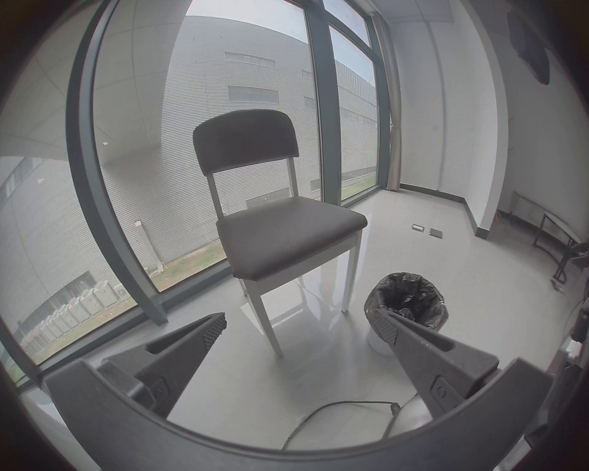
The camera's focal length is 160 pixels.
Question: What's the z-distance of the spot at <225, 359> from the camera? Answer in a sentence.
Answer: The camera is 0.48 m from the spot at <225, 359>.

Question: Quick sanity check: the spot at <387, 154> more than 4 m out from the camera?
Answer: No.

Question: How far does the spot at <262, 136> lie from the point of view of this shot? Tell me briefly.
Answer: Roughly 0.52 m from the viewpoint.

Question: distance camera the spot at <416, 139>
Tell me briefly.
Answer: About 1.82 m from the camera.

